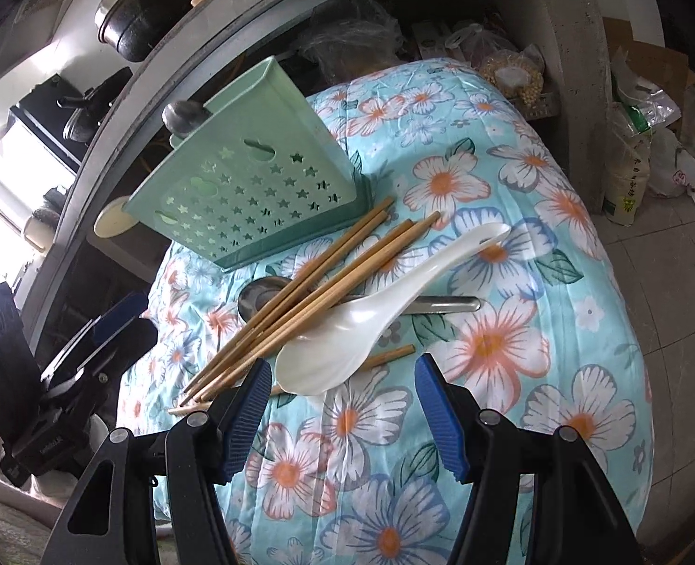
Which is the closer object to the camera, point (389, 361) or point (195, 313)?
point (389, 361)

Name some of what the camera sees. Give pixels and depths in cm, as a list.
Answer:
- white ceramic spoon (372, 309): 18.0 cm
- metal spoon (442, 304): 15.8 cm
- mint-green perforated utensil caddy (255, 202): 22.0 cm

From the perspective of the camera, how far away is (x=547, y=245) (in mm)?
136

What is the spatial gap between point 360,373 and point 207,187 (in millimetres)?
176

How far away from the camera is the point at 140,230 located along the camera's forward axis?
0.89 meters

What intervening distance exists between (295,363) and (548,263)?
0.554 feet

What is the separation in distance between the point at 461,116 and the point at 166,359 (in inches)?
15.77

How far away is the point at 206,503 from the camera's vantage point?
0.04 m

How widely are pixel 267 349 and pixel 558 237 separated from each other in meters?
0.21

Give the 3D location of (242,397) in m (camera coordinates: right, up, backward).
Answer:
(-0.035, -0.038, -0.086)

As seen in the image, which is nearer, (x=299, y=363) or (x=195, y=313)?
(x=299, y=363)

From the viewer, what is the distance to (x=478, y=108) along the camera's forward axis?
225mm

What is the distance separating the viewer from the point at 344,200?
0.738ft

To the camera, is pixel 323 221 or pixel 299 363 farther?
pixel 323 221

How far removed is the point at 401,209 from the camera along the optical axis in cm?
21.5

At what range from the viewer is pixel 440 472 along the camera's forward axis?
11.5cm

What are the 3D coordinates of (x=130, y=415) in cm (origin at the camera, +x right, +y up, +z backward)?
(-29.2, -17.6, -27.5)

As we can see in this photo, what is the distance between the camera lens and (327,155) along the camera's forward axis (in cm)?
19.0
